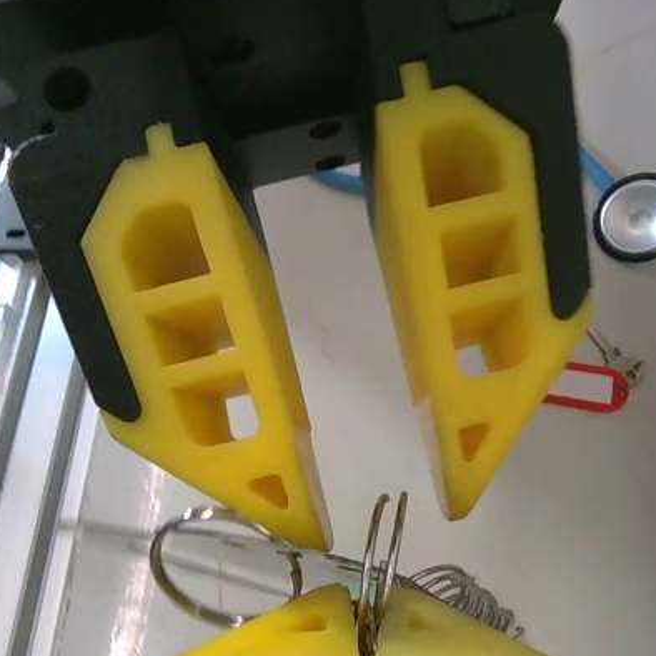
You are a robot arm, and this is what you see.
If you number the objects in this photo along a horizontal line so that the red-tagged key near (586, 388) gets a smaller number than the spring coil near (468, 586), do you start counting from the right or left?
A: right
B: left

A: right

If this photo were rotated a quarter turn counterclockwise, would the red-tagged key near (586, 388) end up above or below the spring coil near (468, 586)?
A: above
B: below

A: above

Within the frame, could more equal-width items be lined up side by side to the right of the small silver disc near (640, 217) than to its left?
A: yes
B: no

B: no

